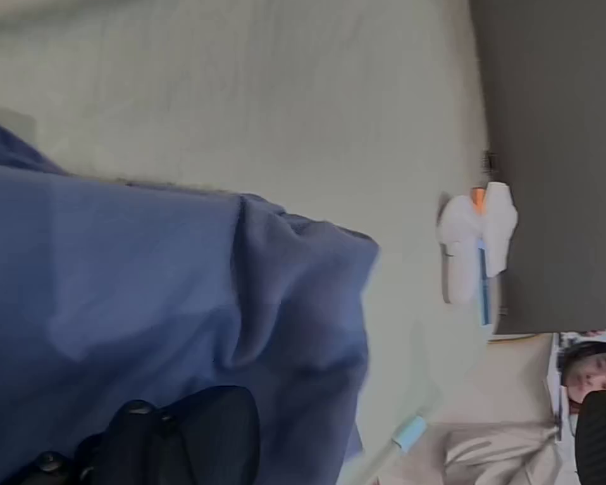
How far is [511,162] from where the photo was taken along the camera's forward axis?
618 mm

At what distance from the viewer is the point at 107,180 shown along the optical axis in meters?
0.121

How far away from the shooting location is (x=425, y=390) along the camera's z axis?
13.02 inches

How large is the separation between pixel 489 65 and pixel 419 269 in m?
0.584

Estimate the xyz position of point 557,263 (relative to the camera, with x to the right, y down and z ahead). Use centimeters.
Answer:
(47.8, 4.6, 56.5)

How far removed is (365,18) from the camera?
27.0cm

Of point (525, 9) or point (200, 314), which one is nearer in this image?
point (200, 314)

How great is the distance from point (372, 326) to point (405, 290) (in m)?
0.066

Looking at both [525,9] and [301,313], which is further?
[525,9]

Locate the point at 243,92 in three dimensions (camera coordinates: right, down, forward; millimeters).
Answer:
(-33, -73, 172)

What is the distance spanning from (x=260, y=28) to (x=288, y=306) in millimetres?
145

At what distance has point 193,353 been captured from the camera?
0.125 meters

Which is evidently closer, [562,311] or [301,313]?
[301,313]

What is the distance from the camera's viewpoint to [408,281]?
316 mm

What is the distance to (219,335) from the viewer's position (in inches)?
5.30

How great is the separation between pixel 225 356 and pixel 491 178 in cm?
66.4

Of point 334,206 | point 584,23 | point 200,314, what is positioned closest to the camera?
point 200,314

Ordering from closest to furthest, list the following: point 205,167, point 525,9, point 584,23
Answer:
point 205,167 < point 584,23 < point 525,9

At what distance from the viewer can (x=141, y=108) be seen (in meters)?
0.130

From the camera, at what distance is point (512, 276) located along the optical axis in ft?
2.065

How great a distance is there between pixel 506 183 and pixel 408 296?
468 millimetres

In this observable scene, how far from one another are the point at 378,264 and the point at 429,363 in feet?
0.484

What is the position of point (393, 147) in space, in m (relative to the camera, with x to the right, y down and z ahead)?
(0.077, -0.084, 0.304)
